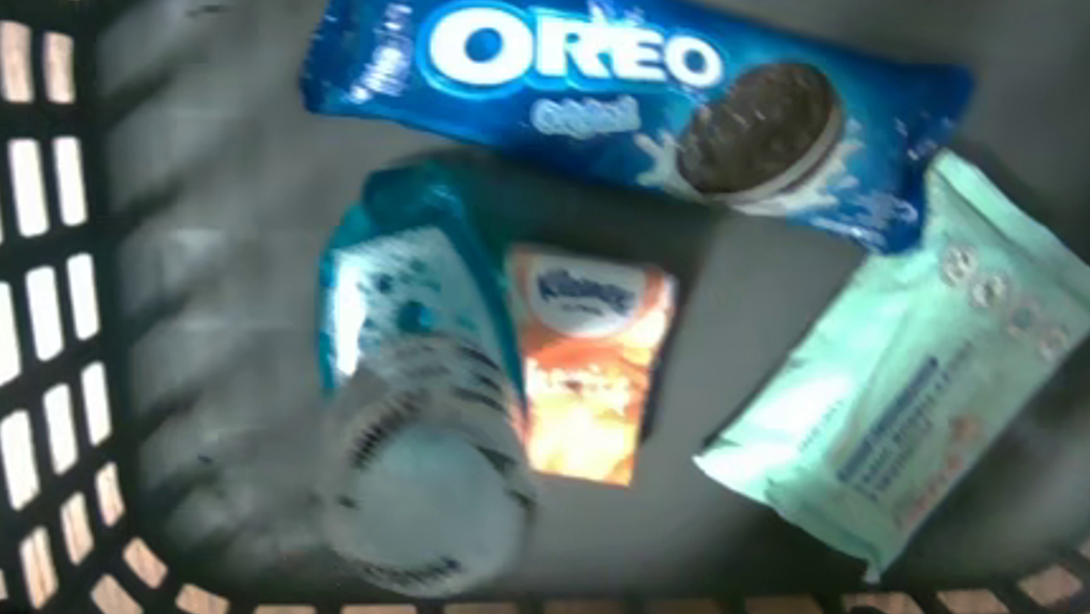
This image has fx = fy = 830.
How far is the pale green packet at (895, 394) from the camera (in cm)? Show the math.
True span ≈ 12.6 cm
Endpoints: (790, 518), (1041, 225)
Span in the image = √((1041 − 790)² + (518 − 225)²) = 386 px
Distance = focal length × true span ÷ span in the image = 830 × 12.6 ÷ 386 = 27.1 cm
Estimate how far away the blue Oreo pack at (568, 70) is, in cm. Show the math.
True span ≈ 18.9 cm
Endpoints: (331, 2), (923, 172)
Span in the image = √((923 − 331)² + (172 − 2)²) = 616 px
Distance = focal length × true span ÷ span in the image = 830 × 18.9 ÷ 616 = 25.5 cm
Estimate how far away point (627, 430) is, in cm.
26.6
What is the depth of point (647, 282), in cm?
25.4
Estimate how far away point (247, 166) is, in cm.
27.0
